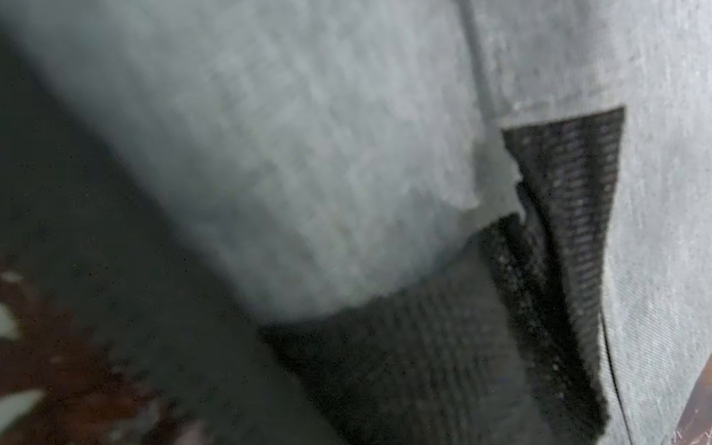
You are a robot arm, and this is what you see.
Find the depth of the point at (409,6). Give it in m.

0.065

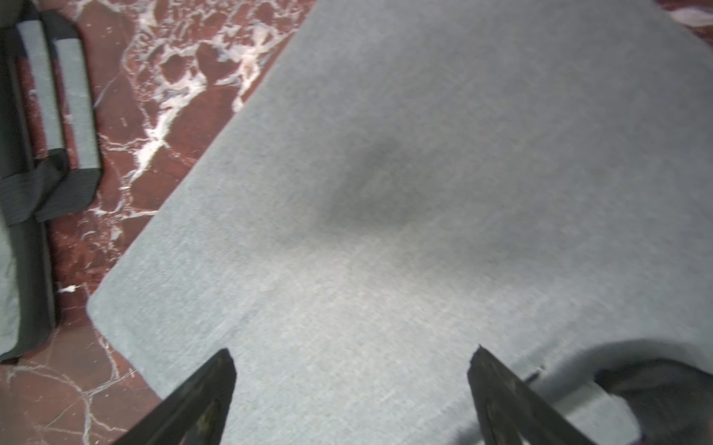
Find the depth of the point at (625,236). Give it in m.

0.126

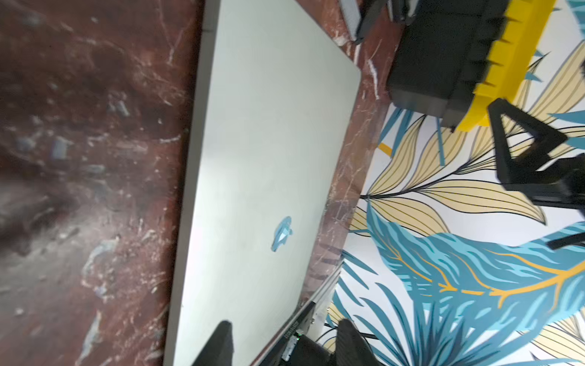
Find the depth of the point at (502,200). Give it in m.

0.520

